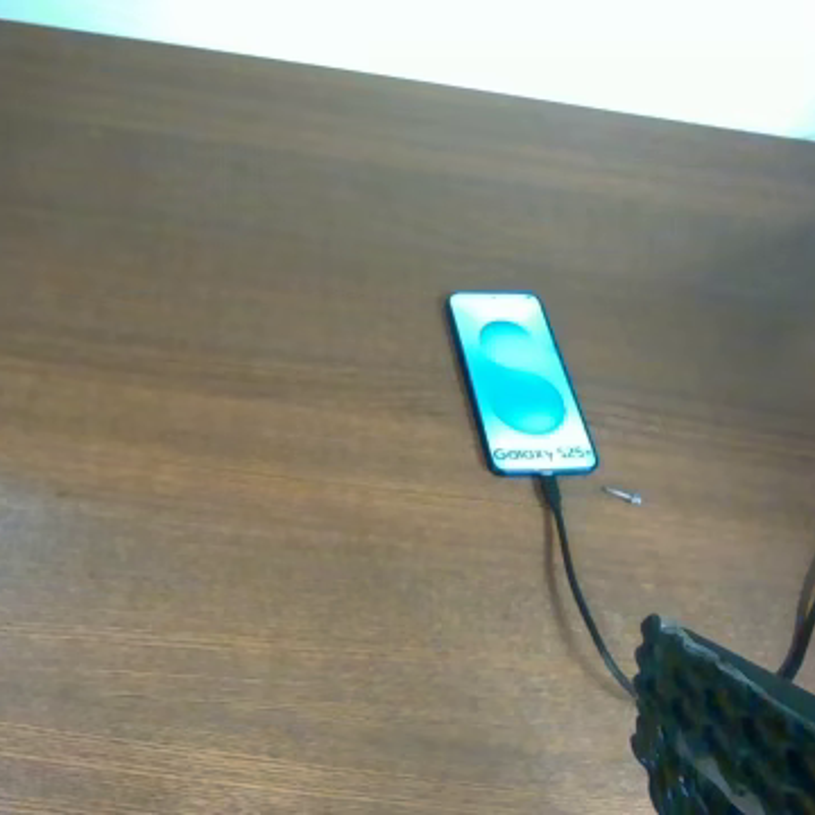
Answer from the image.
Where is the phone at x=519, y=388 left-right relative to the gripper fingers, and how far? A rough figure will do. For the phone at x=519, y=388: 15 centimetres to the right.
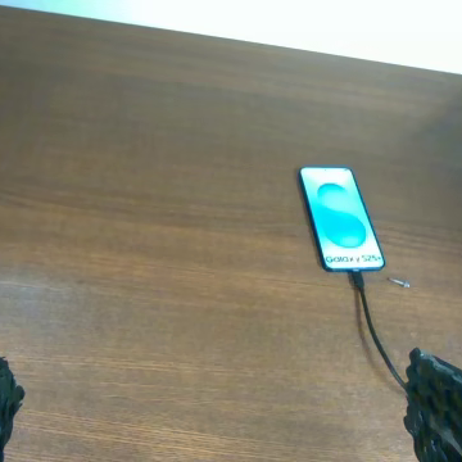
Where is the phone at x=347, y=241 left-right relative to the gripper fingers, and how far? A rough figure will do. For the phone at x=347, y=241: 16 centimetres to the right.
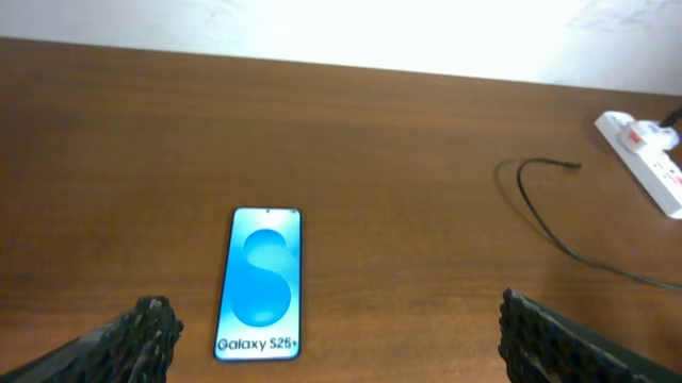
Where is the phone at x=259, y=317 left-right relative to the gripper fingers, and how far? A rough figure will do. For the phone at x=259, y=317: 8 centimetres to the left.
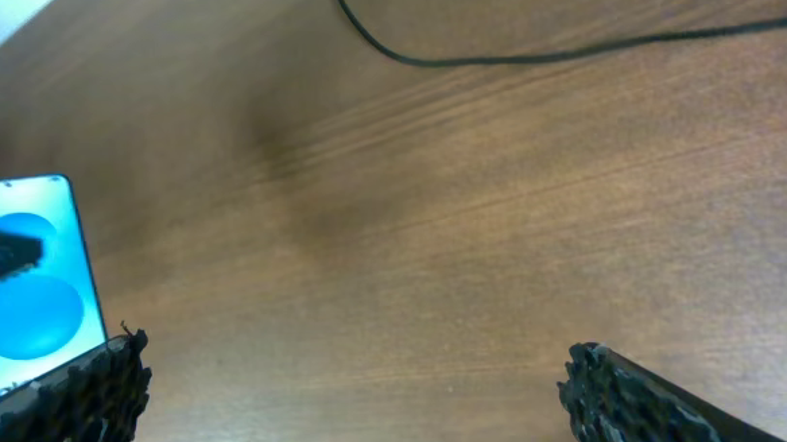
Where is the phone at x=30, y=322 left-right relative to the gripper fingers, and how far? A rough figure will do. For the phone at x=30, y=322: 21 centimetres to the left.
